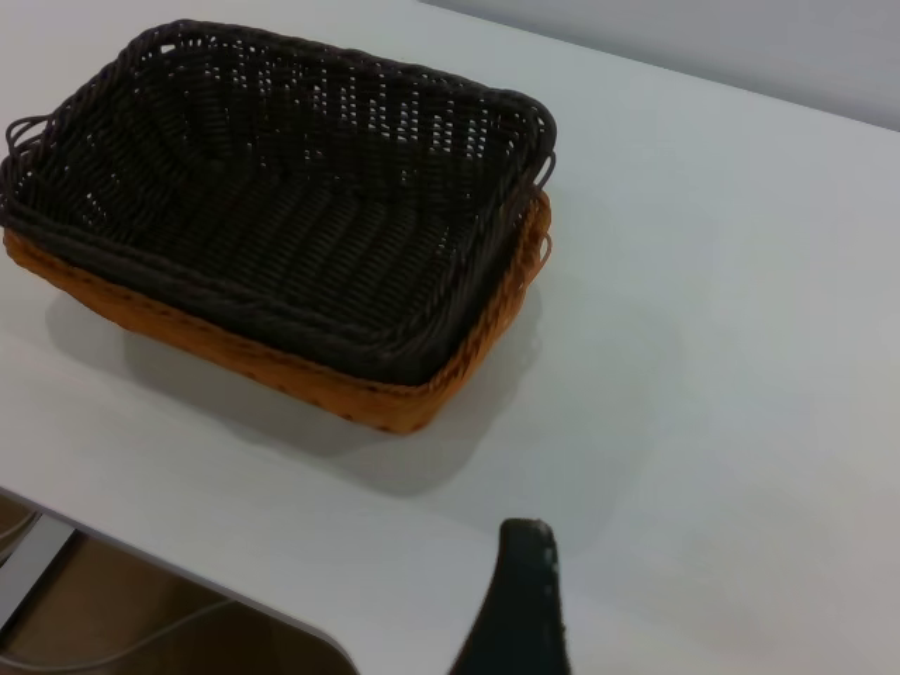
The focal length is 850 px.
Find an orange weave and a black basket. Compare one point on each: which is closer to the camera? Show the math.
Orange weave: at (398, 408), depth ~ 45.1 cm
Black basket: at (324, 200), depth ~ 61.7 cm
Depths: 45.1 < 61.7
Closer: orange weave
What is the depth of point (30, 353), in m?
0.572
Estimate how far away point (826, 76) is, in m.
0.737
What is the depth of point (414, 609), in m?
0.472
